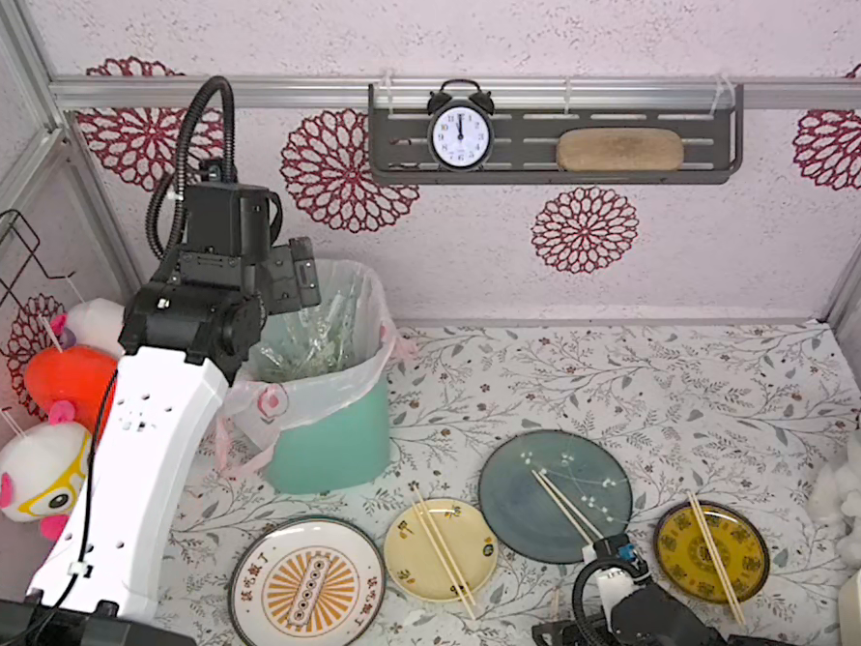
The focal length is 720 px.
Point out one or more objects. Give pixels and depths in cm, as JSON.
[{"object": "yellow black patterned plate", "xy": [682, 554], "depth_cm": 96.3}, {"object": "dark green glass plate", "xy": [519, 513], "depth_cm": 99.5}]
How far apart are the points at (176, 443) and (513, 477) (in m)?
0.604
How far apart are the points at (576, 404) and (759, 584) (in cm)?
36.9
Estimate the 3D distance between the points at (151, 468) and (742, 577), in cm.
76.4
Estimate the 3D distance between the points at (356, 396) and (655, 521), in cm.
45.5
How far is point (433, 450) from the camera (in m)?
1.074
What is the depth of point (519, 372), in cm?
118.0
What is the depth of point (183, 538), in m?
0.987
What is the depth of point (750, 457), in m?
1.070
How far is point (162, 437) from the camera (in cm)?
47.5
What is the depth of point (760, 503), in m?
1.019
